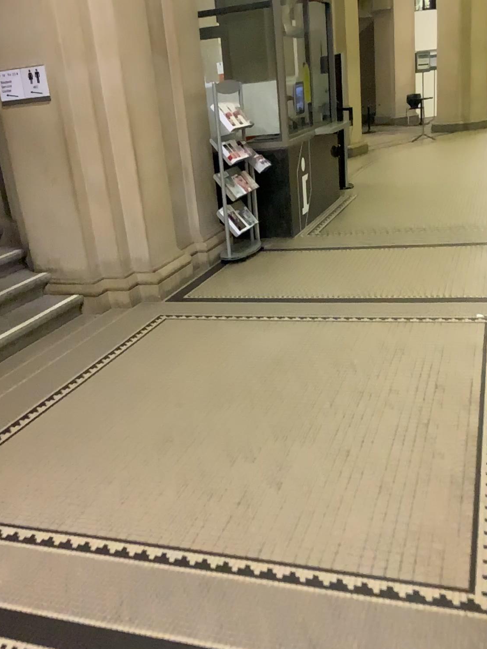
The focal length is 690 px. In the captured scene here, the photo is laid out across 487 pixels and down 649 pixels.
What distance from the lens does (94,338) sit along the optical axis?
4762 millimetres

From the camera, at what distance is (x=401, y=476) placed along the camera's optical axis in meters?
2.80

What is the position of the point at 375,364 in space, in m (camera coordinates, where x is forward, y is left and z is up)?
(3.93, -0.75, -0.23)

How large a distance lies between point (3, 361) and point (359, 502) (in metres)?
2.76

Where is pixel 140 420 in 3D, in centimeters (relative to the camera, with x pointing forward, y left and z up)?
(352, 53, -49)

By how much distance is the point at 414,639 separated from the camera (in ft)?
6.49

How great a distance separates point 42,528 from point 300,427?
1.27 m

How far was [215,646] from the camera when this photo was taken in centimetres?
201

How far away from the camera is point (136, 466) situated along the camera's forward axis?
308 cm

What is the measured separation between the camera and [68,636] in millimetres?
2104

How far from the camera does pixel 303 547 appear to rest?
2.42m

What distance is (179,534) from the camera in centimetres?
257

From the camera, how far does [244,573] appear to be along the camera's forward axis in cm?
233

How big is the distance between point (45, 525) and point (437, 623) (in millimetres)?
1516

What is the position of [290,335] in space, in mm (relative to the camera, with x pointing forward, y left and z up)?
(4517, -306, -73)
